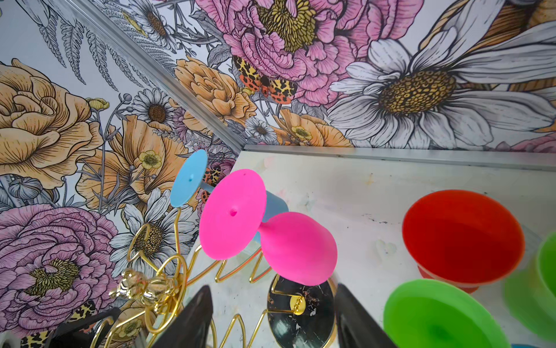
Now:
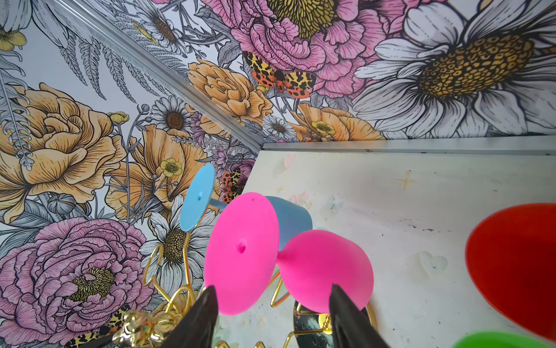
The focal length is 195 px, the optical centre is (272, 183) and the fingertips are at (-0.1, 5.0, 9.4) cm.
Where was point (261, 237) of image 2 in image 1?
[250, 204]
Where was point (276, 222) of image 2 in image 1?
[264, 193]
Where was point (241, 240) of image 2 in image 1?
[233, 206]
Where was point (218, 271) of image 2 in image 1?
[211, 229]
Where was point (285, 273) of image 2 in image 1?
[265, 238]
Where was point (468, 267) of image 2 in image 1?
[405, 242]
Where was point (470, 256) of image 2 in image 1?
[406, 233]
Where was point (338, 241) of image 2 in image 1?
[312, 223]
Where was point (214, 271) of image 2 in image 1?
[208, 229]
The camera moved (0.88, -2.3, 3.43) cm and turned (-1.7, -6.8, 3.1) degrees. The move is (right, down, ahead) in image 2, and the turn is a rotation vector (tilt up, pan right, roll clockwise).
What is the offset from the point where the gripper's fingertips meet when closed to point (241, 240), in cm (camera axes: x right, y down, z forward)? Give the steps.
In image 1: (233, 206)
Lens distortion: small
With the camera's turn undone = (233, 206) rotated by (1.7, 6.8, -3.1) degrees = (258, 201)
Disparity in y = 201 - 240 = -39 px
Pixels from centre = 201 - 183 = 18 px
Depth = (focal length · move down - pixels from centre · move ahead) / disparity = (195 · (-2.3) - 18 · 3.43) / (-39) = (-448.5 - 61.74) / (-39) = -510.24 / (-39) = 13.1 cm
Right of the camera ≈ -2.1 cm
Down from the camera ≈ 3.5 cm
Offset = (right, down, depth) - fingertips = (-2.1, 3.5, 13.1) - (-0.1, 5.0, 9.4) = (-2.0, -1.5, 3.7) cm
Between the fingers? no
